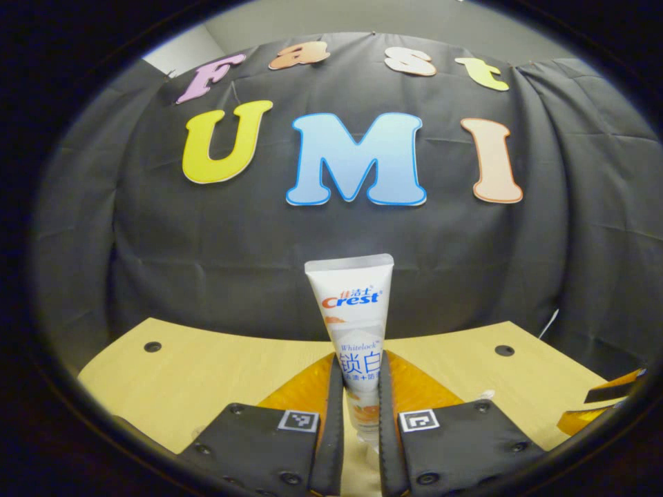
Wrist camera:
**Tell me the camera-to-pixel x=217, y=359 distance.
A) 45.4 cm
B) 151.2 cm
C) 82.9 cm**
A)

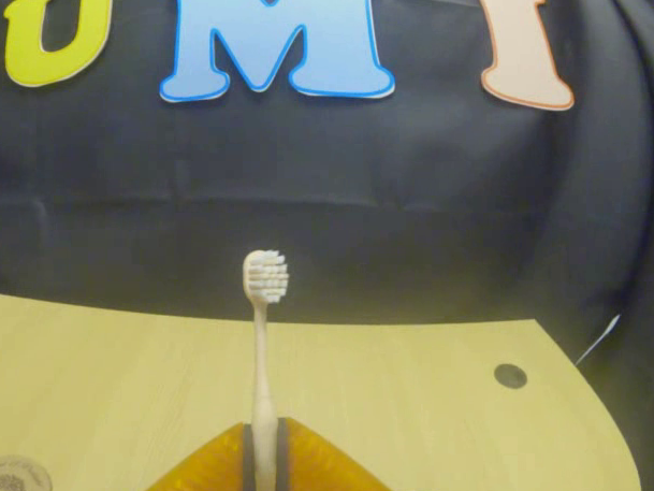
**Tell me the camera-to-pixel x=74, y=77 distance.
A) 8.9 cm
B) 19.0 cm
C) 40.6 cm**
C)

